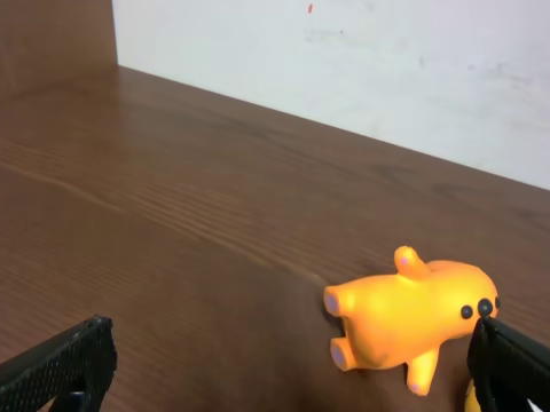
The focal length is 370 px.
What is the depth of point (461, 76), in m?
0.523
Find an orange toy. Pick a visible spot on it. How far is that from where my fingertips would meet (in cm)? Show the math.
Where the fingertips would meet: pixel (283, 338), depth: about 9.5 cm
Orange toy: pixel (410, 309), depth: about 24.5 cm
Forward = object depth - fingertip depth = 24.5 - 9.5 = 15.0 cm
Right of the fingertips: about 8.2 cm
Down from the fingertips: about 3.4 cm
Straight-line distance = sqrt(forward^2 + right^2 + down^2) = sqrt(15.0^2 + 8.2^2 + 3.4^2) = 17.4 cm
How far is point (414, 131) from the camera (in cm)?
58.4
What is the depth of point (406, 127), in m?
0.586
